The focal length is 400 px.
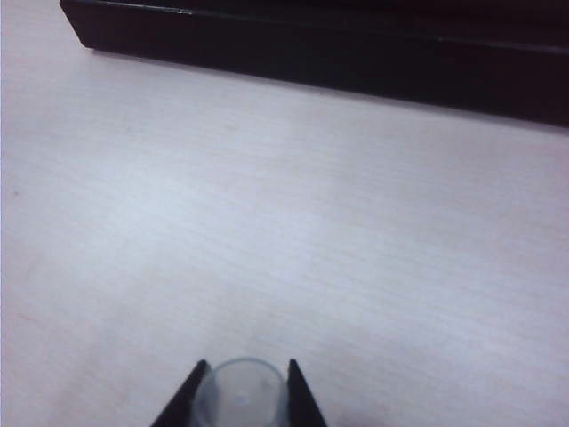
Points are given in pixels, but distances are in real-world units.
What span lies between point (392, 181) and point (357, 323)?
0.051 metres

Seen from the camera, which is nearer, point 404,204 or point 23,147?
point 404,204

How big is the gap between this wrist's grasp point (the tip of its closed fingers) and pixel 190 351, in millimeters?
39

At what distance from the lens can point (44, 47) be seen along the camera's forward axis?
227 mm

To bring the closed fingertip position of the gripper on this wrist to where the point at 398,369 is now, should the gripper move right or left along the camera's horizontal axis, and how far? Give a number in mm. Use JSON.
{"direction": "right", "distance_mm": 39}

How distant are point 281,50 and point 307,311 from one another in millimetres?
101

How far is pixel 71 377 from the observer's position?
131 mm

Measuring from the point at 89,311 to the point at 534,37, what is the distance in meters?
0.169

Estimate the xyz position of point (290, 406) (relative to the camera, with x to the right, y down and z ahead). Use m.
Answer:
(0.000, 0.039, 0.081)

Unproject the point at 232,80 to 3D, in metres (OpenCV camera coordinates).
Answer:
(-0.026, -0.059, 0.183)

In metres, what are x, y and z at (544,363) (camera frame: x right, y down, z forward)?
(0.067, 0.040, 0.107)

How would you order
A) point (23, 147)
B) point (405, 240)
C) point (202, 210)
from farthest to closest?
1. point (23, 147)
2. point (202, 210)
3. point (405, 240)

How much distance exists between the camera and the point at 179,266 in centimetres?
14.3

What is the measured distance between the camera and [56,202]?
169mm

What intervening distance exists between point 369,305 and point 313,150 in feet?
0.207

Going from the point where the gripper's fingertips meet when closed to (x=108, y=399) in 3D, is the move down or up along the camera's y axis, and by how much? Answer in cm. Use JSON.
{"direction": "down", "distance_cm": 2.1}

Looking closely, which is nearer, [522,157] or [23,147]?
[522,157]

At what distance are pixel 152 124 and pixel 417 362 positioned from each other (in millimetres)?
142

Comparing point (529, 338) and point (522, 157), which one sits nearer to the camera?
point (529, 338)

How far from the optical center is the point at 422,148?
0.146m

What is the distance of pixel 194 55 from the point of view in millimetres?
182

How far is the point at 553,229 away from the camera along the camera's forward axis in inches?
4.85

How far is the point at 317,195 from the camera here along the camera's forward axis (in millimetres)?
146

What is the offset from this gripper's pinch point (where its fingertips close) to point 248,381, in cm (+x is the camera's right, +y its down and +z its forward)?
(0.0, 0.0, -0.6)

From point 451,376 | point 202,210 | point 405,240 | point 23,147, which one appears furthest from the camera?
point 23,147

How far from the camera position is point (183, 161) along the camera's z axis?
6.54 inches

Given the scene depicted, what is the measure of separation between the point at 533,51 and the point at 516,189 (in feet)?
0.138
